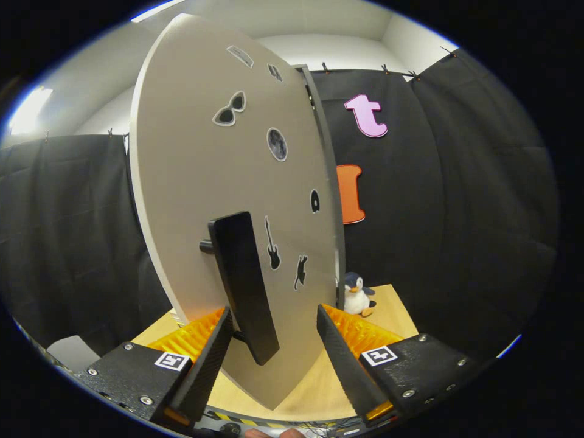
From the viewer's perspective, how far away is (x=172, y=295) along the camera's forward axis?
0.334 feet

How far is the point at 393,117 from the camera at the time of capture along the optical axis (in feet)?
2.472

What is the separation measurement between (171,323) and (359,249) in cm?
97.4

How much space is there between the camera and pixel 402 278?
2.976ft

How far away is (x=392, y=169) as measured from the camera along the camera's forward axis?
2.691 feet

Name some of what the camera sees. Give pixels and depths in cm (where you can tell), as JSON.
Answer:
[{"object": "wooden tabletop", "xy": [392, 310], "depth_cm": 60.5}, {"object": "shoe cabinet door", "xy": [215, 170]}, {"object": "small plush penguin", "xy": [357, 294], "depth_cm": 67.3}]

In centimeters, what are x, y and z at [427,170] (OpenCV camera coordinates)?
(65.9, -27.3, 76.6)

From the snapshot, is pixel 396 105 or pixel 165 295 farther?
pixel 165 295

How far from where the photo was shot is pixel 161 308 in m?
0.937

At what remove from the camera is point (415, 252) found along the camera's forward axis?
86.3 cm

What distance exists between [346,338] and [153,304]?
1313 millimetres

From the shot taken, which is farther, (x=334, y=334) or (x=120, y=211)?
(x=120, y=211)

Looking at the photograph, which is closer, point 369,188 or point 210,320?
point 210,320

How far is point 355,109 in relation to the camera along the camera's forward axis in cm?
79.0

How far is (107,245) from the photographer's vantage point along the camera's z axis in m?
0.757

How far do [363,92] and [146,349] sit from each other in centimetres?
114.9

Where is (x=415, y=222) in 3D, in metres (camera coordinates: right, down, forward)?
(0.607, 0.015, 0.839)

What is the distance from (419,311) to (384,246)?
0.587m
